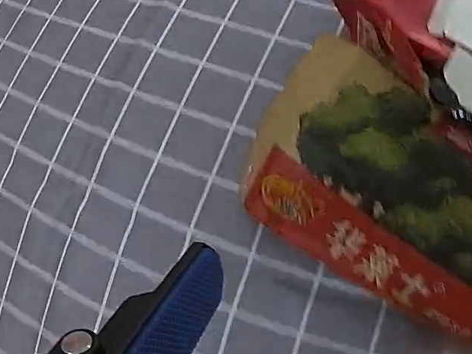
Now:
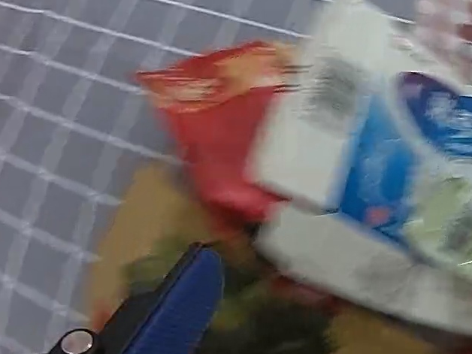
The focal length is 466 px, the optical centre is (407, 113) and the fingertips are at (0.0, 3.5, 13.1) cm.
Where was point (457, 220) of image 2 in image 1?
out of view
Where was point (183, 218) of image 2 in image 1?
[363, 72]
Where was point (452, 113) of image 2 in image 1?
out of view
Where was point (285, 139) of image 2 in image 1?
[459, 5]
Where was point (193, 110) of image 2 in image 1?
out of view
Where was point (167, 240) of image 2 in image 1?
[347, 89]
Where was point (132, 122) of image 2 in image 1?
[285, 22]
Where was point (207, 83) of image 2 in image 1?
out of view
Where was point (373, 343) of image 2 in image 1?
out of view
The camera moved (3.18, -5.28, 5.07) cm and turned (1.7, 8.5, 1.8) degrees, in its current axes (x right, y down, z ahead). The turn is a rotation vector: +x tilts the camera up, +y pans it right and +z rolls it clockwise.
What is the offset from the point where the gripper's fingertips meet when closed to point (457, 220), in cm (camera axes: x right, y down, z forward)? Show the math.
Same point in image 1: out of view, so can't triangulate
Estimated depth: about 19.6 cm
Right of the camera = (x - centre x) * depth / focal length = (457 - 407) * 19.6 / 466 = 2.1 cm
Down from the camera = (y - centre y) * depth / focal length = (220 - 113) * 19.6 / 466 = 4.5 cm
From the fingertips = (right, down, depth) - fingertips = (2.1, 4.5, 19.6) - (0.0, 3.5, 13.1) = (2.1, 1.0, 6.5) cm
Between the fingers? no
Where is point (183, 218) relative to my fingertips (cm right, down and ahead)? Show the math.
Same point in image 1: (363, 72)
Lens distortion: too large to triangulate
Estimated depth: about 16.6 cm
Right of the camera: about -8.9 cm
Down from the camera: about 4.2 cm
From the fingertips = (right, down, depth) - fingertips = (-8.9, 4.2, 16.6) - (0.0, 3.5, 13.1) = (-8.9, 0.7, 3.5) cm
Between the fingers? no
